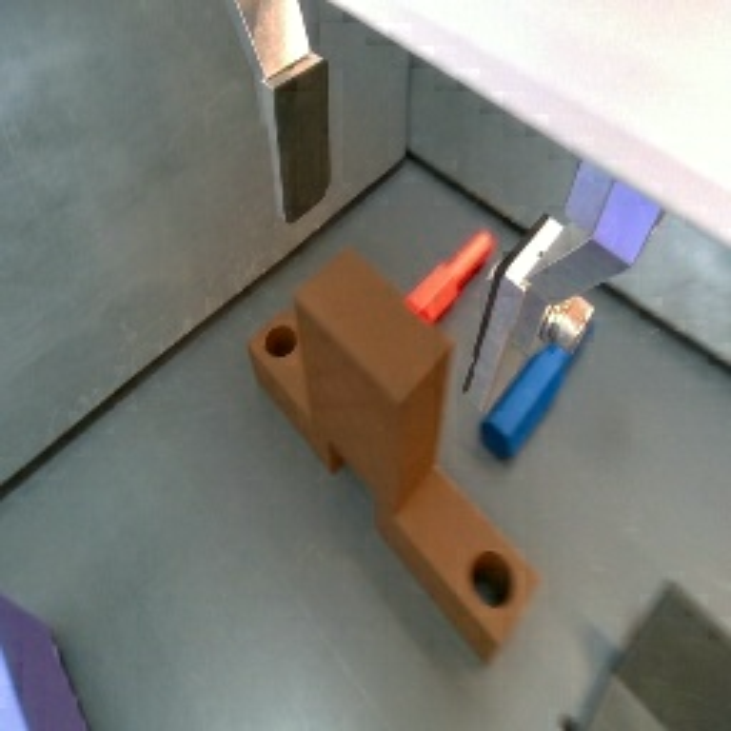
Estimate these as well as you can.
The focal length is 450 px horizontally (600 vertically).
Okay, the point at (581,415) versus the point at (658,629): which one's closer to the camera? point at (658,629)
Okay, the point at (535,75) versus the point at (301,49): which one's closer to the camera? point at (535,75)
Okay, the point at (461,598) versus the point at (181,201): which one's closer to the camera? point at (461,598)
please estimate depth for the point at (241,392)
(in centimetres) 28.6
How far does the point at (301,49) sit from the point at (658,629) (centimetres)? 21.9
